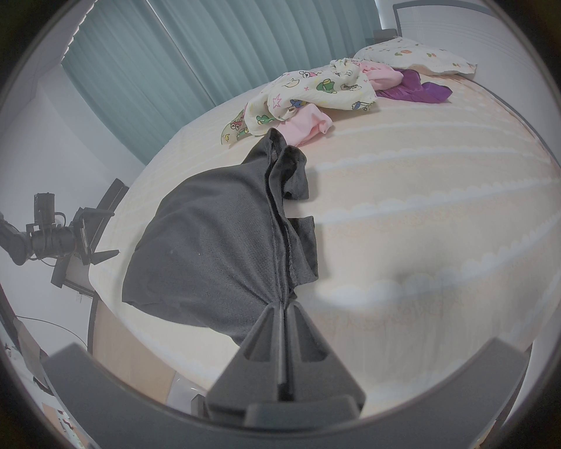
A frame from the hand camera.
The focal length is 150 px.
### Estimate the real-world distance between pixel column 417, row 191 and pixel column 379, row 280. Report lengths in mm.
About 103 millimetres apart.

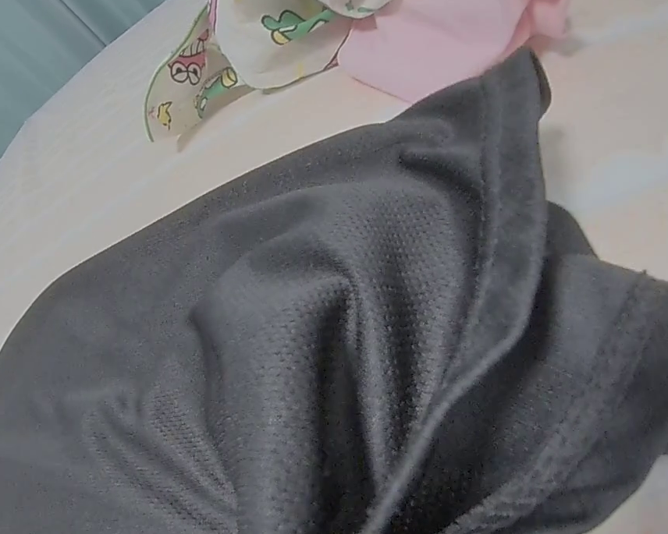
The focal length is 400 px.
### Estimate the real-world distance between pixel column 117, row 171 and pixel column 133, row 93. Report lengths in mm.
About 202 millimetres apart.

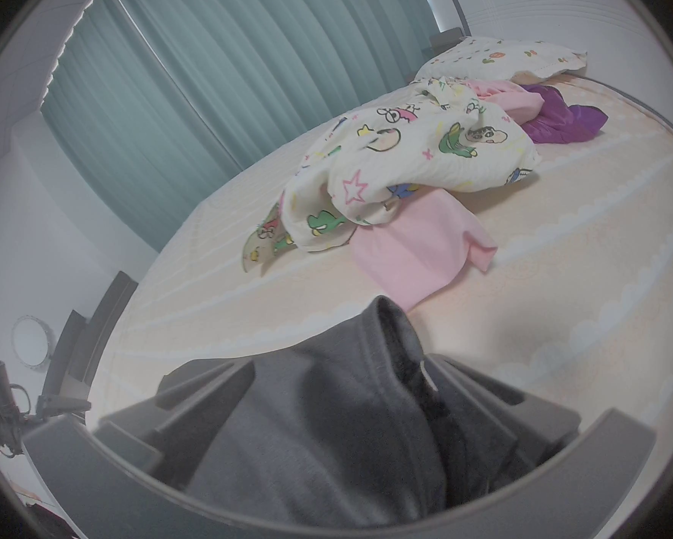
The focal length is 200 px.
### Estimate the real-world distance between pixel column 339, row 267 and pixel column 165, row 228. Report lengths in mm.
About 2359 millimetres apart.

